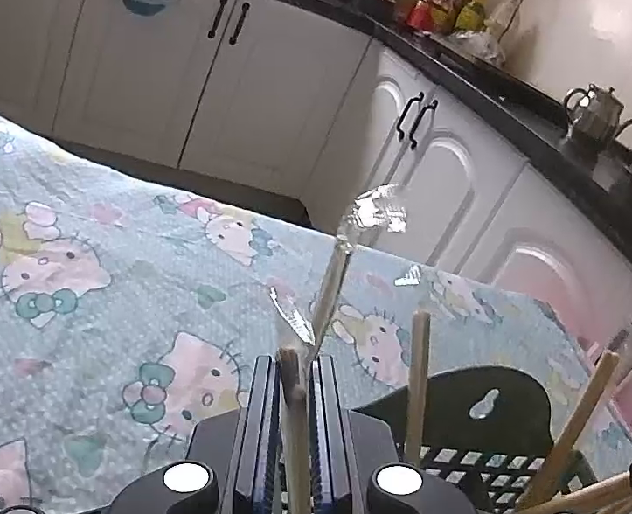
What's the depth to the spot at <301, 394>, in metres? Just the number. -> 0.117
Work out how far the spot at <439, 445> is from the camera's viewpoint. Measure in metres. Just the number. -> 0.224
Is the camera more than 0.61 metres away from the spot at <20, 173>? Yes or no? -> No.
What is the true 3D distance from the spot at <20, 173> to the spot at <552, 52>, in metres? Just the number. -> 1.665
